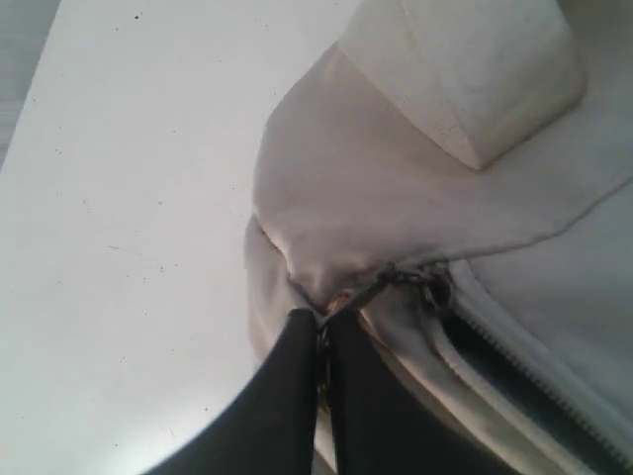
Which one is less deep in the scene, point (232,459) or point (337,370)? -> point (232,459)
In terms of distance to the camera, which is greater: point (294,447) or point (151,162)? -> point (151,162)
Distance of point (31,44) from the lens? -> 42.9 cm
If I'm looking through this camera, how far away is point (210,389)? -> 37.5 cm
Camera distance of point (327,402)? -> 10.8 cm
